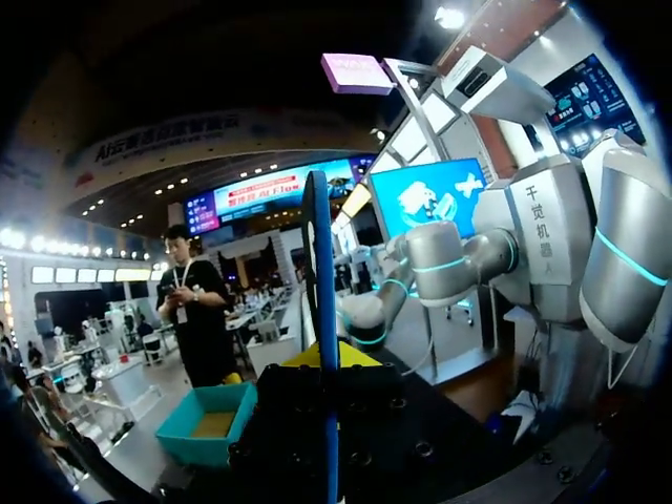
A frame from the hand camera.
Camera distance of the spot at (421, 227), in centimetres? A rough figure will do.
43 centimetres
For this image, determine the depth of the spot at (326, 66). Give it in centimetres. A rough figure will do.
169 centimetres
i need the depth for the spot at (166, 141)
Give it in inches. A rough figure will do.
151 inches
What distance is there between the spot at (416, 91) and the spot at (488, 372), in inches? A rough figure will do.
154 inches
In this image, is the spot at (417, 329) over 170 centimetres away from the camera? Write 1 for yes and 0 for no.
1
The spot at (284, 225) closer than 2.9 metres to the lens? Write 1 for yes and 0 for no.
0
